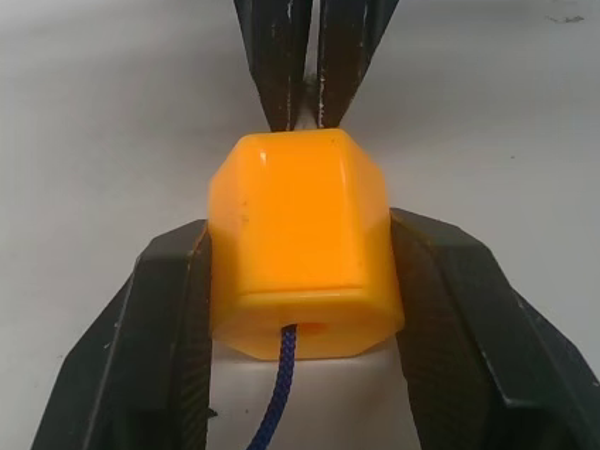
Question: i need the depth for the yellow block at (300, 242)
Answer: 8.2 centimetres

Question: the spot at (528, 94) or the spot at (38, 336) nearer to camera
Answer: the spot at (38, 336)

Question: Which has the larger depth value, the spot at (546, 79) or the spot at (405, 345)?
Answer: the spot at (546, 79)

Question: Tell me how far it is between the spot at (589, 14) and the spot at (38, 336).
Answer: 14.1 centimetres

Question: If you measured straight from the yellow block at (300, 242) to the spot at (528, 94) with a ruler, what would you get?
Answer: 7.2 centimetres

Question: I want to know how far the spot at (171, 94) is from the camera.
Answer: 12.6 centimetres

